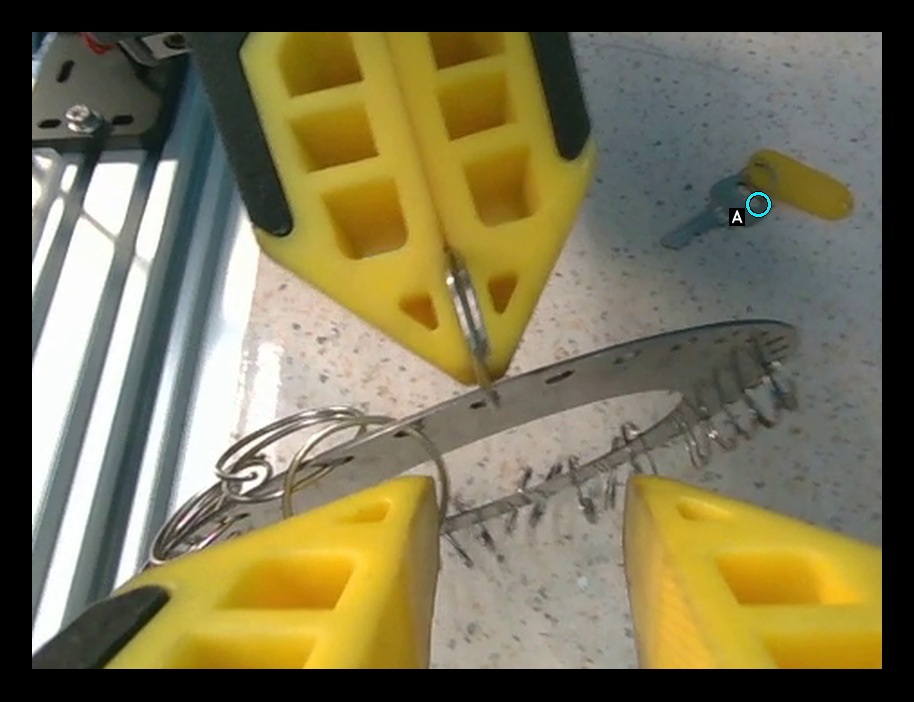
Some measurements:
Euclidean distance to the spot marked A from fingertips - 24.9 cm.
